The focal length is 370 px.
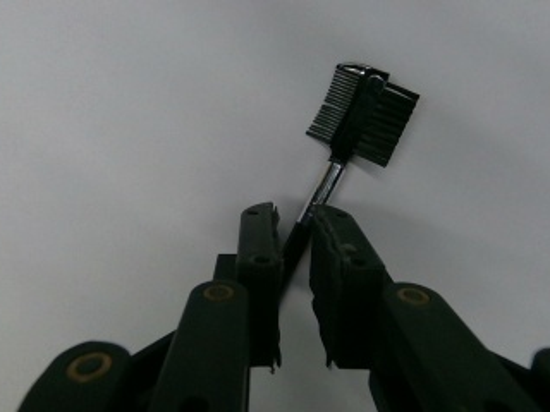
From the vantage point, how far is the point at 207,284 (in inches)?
2.74

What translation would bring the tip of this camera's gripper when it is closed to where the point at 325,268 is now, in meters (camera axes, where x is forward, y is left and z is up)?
(-0.034, -0.008, -0.007)

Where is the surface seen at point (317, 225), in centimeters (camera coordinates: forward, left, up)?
(8.5, -0.9, -0.4)

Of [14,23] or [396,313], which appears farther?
[14,23]

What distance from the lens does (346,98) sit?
0.11m

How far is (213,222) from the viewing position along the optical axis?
0.11 m

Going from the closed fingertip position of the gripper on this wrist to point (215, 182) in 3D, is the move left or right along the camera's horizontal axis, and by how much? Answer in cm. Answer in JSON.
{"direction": "left", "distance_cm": 2.0}

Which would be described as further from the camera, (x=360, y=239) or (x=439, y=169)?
(x=439, y=169)

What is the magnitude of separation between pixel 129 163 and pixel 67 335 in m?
0.06

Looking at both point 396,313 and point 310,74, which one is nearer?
point 396,313

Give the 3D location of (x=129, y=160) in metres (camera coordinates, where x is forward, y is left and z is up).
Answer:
(0.110, 0.044, 0.014)

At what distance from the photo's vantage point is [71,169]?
0.361ft

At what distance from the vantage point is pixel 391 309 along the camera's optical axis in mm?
65

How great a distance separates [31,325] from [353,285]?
0.10 meters

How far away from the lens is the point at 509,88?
110 mm

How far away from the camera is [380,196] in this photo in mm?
110

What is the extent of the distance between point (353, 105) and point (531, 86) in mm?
51

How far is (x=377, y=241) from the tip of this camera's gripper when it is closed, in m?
0.03

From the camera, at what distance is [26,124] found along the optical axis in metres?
0.11

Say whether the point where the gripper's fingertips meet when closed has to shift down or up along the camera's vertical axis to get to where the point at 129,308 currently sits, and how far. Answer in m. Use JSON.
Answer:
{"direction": "down", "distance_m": 0.025}

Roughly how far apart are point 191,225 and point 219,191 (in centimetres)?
1.3

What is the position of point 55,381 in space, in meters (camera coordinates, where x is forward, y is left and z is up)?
(0.050, 0.031, -0.025)

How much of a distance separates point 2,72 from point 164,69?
5.0cm

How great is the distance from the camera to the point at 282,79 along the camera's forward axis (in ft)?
0.36

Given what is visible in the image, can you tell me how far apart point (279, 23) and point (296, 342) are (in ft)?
0.31
